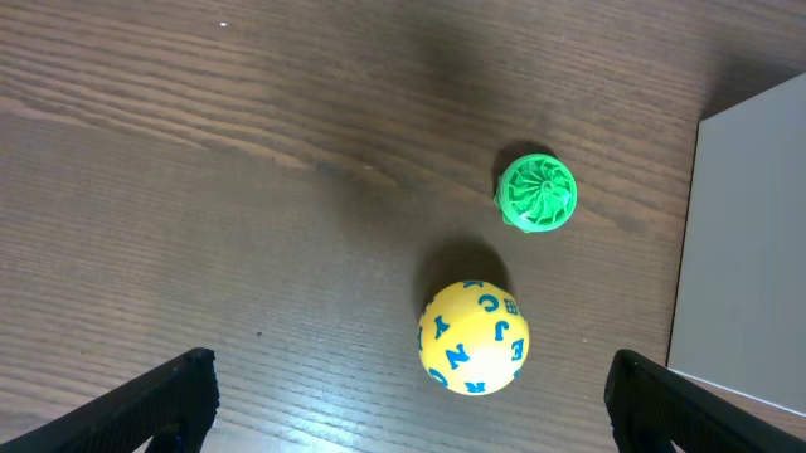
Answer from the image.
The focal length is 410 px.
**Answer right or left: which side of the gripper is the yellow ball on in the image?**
right

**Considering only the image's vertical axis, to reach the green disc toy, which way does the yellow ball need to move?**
up

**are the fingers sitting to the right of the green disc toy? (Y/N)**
N

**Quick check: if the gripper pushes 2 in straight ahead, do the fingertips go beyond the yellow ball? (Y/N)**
N

